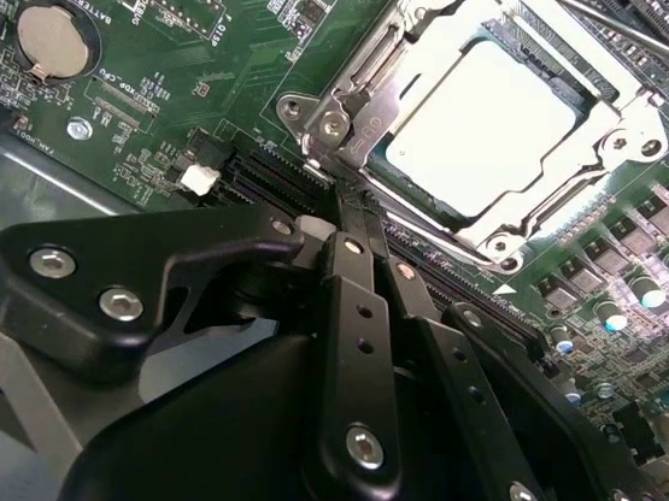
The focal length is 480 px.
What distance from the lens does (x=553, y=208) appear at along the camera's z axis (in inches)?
6.16

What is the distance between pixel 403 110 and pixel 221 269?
73 millimetres

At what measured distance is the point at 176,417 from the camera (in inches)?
2.44

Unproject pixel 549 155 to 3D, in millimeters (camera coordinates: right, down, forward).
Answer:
(63, -28, 142)

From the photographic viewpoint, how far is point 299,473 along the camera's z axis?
6.3cm

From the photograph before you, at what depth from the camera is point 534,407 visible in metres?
0.099

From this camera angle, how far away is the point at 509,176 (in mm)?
147

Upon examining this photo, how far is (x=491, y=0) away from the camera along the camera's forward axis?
120 millimetres

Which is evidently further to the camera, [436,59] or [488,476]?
[436,59]

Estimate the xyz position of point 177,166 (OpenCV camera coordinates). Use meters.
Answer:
(-0.052, -0.028, 0.155)

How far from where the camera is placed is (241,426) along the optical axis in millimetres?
65

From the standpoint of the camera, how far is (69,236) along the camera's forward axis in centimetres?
7.5

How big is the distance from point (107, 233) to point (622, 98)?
0.458 ft

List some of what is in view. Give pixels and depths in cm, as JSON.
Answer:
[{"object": "pale silver square cpu", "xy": [498, 122], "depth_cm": 13.6}]

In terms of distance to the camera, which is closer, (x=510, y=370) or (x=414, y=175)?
(x=510, y=370)

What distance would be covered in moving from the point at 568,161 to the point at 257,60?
97 millimetres

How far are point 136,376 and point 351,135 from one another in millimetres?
95

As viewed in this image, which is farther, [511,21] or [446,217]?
[446,217]
